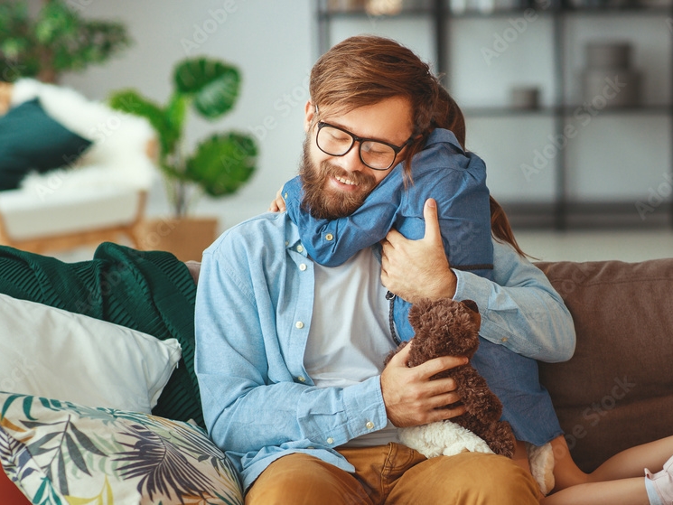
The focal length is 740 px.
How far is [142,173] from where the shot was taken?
12.4ft

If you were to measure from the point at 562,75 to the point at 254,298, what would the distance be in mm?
4277

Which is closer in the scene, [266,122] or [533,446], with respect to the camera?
[533,446]

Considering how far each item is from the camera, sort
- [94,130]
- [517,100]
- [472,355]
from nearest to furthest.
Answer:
[472,355] < [94,130] < [517,100]

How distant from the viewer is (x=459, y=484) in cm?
105

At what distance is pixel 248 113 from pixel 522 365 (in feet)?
15.2

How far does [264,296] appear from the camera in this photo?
1.22m

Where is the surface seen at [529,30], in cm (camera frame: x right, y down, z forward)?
(132, -152, 511)

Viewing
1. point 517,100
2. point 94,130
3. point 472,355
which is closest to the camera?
point 472,355

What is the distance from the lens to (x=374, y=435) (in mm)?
1211

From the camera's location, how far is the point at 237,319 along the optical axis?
3.98 feet

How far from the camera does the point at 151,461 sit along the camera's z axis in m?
1.00

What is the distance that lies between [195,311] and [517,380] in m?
0.56

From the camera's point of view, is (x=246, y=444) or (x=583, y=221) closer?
(x=246, y=444)

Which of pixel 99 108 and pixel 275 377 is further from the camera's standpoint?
pixel 99 108

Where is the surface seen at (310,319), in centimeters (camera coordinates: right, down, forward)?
(-4, 11, 122)

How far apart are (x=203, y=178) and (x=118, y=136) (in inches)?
19.4

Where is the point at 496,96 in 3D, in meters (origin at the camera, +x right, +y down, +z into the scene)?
(1.13, -1.10, 5.27)

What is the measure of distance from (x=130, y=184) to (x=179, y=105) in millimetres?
536

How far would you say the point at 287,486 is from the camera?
3.35ft

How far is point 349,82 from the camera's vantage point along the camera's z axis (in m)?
1.22

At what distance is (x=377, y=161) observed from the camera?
1.25 meters

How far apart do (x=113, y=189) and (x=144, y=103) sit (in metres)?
0.57
